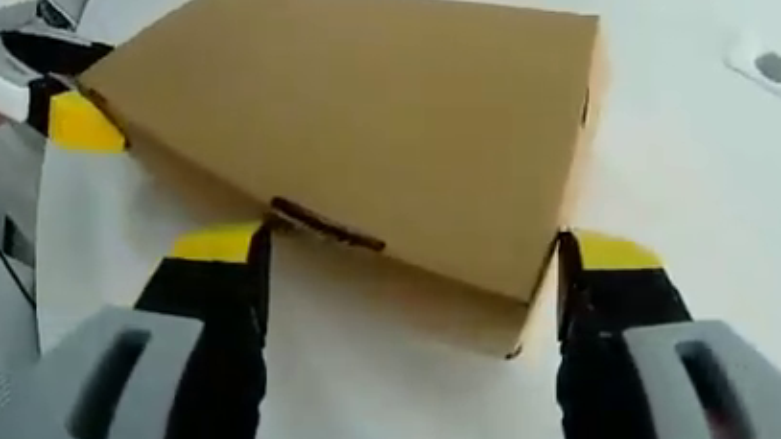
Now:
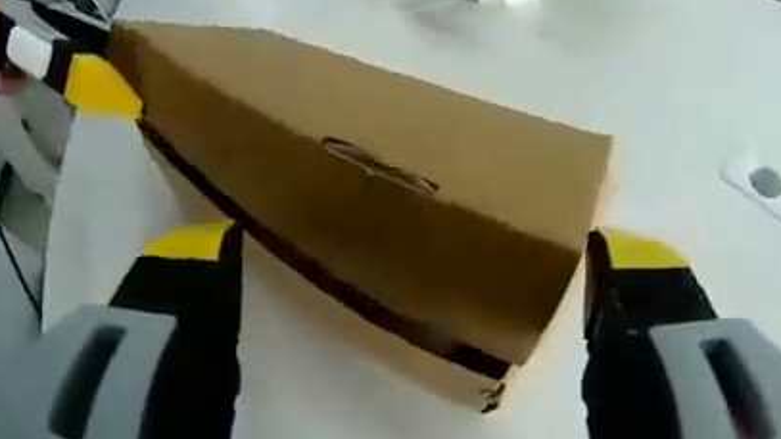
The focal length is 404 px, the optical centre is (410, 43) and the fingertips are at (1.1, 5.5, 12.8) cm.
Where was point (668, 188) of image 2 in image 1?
[668, 80]
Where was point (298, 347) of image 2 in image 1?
[323, 321]
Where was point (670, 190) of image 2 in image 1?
[671, 82]
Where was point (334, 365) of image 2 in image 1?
[359, 334]
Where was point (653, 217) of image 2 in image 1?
[657, 111]
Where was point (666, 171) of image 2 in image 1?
[663, 63]
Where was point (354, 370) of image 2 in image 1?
[377, 337]
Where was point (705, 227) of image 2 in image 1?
[714, 115]
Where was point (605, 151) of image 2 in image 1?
[591, 32]
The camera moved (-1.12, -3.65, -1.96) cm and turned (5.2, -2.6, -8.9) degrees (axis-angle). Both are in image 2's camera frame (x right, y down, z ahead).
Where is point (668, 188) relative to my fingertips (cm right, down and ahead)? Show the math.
In image 1: (668, 80)
Lens distortion: too large to triangulate
Estimated depth ≈ 26.8 cm
Right of the camera ≈ 21.3 cm
Down from the camera ≈ 12.0 cm
From the fingertips = (right, down, depth) - fingertips = (21.3, 12.0, 26.8) - (1.1, 5.5, 12.8) = (20.2, 6.5, 14.0) cm
Between the fingers? no
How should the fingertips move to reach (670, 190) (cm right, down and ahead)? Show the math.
In image 1: (671, 82)
Lens distortion: too large to triangulate
Estimated depth ≈ 26.6 cm
Right of the camera ≈ 21.4 cm
Down from the camera ≈ 12.1 cm
From the fingertips = (right, down, depth) - fingertips = (21.4, 12.1, 26.6) - (1.1, 5.5, 12.8) = (20.3, 6.6, 13.8) cm
Between the fingers? no
